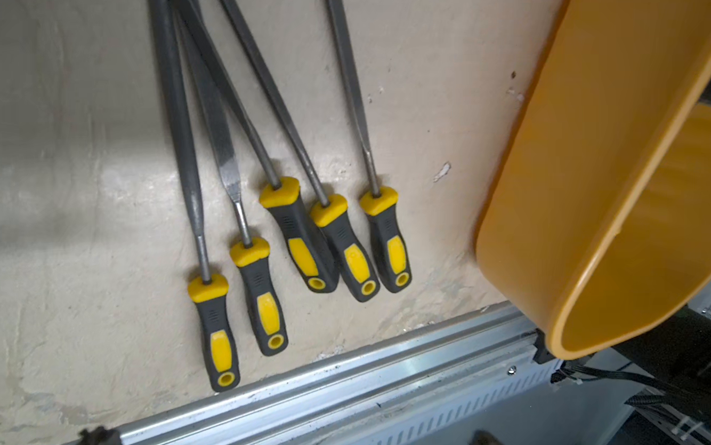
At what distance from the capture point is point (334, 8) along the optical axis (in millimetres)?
128

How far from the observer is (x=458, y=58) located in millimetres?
167

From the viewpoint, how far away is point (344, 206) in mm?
155

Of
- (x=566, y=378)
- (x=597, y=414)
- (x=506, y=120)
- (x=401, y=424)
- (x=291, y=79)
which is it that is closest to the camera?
(x=291, y=79)

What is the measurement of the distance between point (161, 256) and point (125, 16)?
77mm

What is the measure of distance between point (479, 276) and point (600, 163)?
4.26 inches

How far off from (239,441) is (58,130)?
0.618 ft

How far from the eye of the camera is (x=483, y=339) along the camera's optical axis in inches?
11.68

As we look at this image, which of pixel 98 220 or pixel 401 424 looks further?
pixel 401 424

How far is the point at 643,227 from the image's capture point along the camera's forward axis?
11.05 inches

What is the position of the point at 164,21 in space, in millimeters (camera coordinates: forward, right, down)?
(102, -57, -56)

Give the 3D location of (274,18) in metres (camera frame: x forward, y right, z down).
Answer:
(0.120, -0.028, -0.063)

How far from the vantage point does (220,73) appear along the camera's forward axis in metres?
0.115

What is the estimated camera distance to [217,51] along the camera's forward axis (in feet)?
0.376

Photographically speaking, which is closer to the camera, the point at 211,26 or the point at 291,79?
the point at 211,26

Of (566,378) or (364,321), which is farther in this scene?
(566,378)

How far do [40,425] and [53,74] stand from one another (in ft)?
0.460

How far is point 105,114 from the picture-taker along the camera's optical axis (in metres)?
0.103

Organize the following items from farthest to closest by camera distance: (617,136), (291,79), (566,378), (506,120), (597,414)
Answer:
(597,414)
(566,378)
(506,120)
(617,136)
(291,79)

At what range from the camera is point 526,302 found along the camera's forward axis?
0.199 metres

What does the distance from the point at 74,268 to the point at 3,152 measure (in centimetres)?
4.2

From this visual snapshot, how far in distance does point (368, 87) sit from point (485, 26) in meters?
0.058

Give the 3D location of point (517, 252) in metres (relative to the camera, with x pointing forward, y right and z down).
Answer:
(0.198, 0.080, 0.015)
